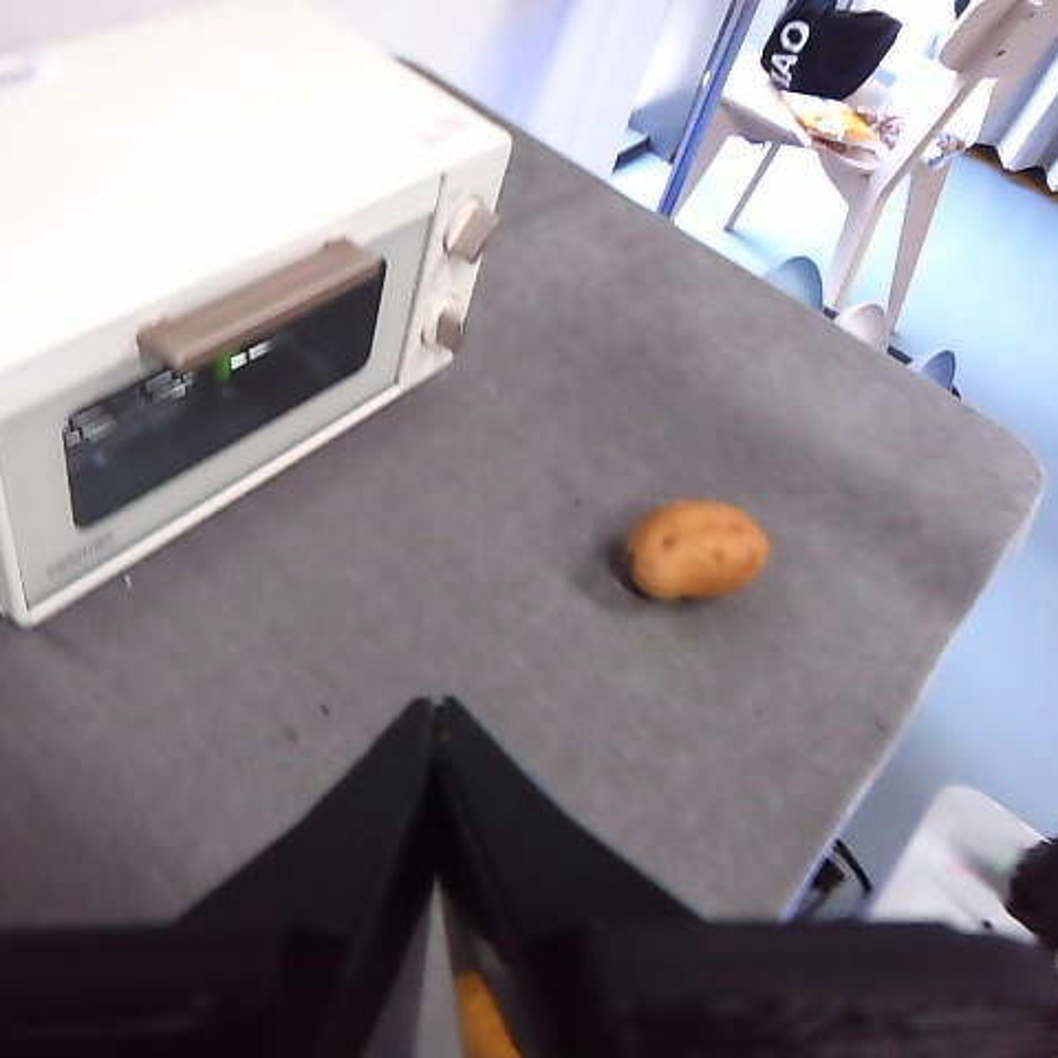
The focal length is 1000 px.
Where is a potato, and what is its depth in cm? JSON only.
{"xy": [697, 549], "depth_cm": 62.7}
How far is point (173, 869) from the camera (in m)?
0.493
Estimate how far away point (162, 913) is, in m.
0.479
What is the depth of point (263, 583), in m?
0.612
